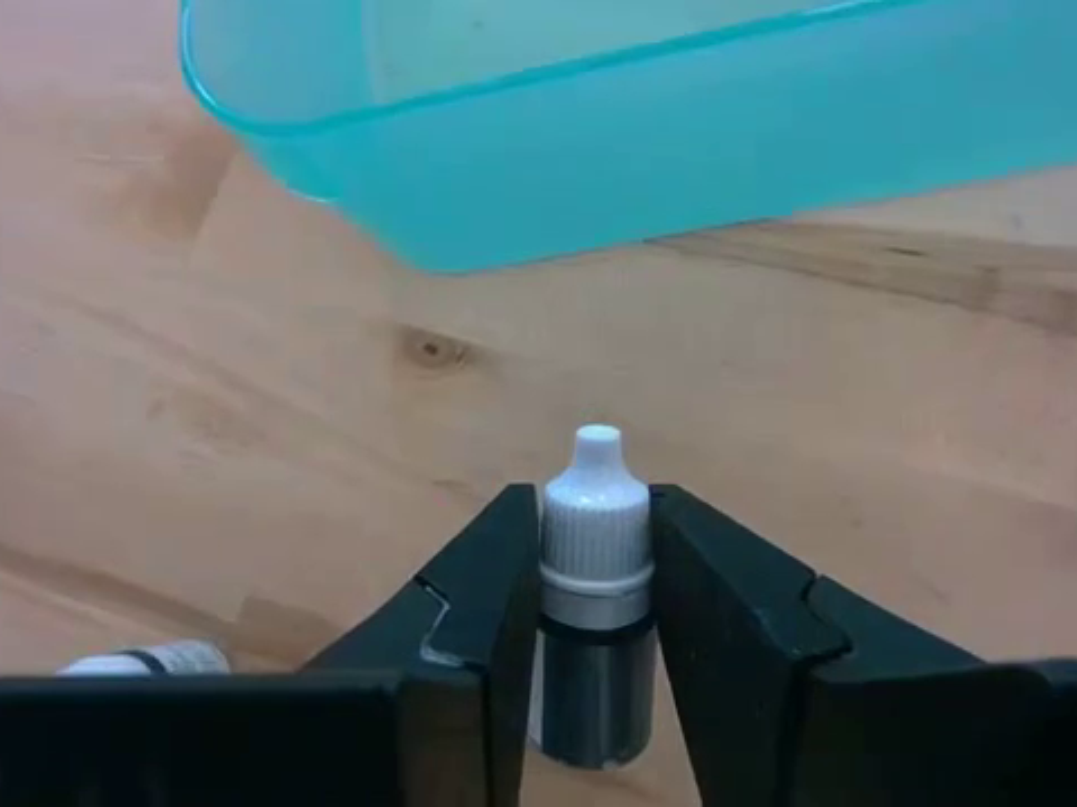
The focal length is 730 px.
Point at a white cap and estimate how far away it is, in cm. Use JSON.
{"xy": [597, 568], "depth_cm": 9.6}
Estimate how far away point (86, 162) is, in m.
0.186
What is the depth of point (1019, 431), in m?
0.140
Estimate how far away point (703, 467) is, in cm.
14.7
